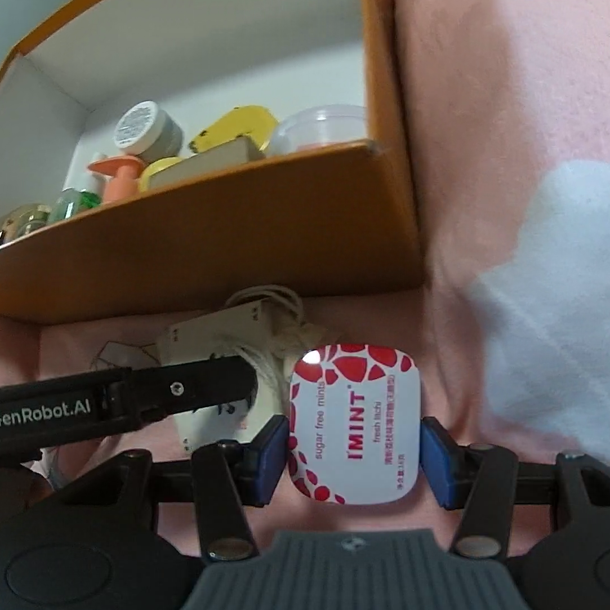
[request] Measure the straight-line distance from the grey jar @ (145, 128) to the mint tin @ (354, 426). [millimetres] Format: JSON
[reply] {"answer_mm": 233}
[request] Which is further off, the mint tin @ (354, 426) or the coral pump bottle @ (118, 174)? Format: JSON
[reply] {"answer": "coral pump bottle"}
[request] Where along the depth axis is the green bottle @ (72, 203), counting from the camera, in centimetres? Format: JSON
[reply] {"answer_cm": 22.1}
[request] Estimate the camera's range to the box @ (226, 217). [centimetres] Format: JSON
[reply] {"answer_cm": 12.1}
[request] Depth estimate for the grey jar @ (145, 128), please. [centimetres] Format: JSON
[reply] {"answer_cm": 22.9}
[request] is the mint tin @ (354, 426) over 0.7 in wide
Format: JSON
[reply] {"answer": true}
